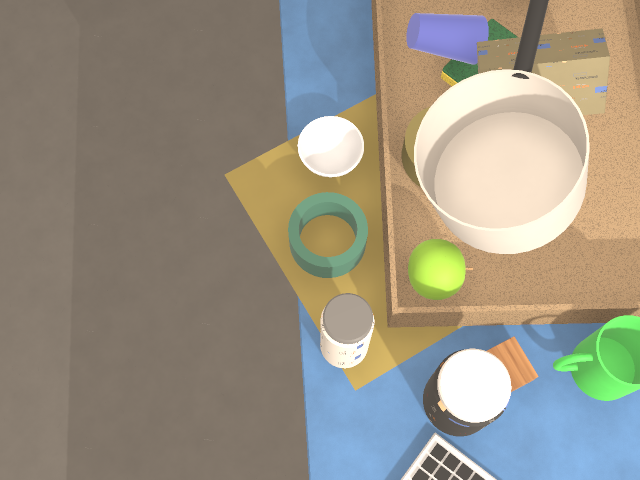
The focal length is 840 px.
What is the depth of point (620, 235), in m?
1.14
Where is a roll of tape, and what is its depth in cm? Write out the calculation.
Position in the image: (332, 208)
Endpoints: (328, 192), (328, 277)
Size in the image = 277 - 192 = 85 px
True size: about 11.1 cm
Depth = focal length * true size / size in the image = 840 * 11.1 / 85 = 109.7 cm
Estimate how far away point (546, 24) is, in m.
1.25
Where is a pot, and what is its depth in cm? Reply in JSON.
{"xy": [505, 154], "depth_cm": 108.8}
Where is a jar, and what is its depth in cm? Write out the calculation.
Position in the image: (346, 330)
Endpoints: (320, 330), (372, 330)
Size in the image = 372 - 320 = 52 px
True size: about 6.1 cm
Depth = focal length * true size / size in the image = 840 * 6.1 / 52 = 98.5 cm
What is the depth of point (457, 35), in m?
1.13
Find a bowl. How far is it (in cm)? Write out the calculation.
Position in the image: (330, 146)
Endpoints: (298, 146), (363, 146)
Size in the image = 363 - 298 = 65 px
True size: about 8.9 cm
Depth = focal length * true size / size in the image = 840 * 8.9 / 65 = 115.0 cm
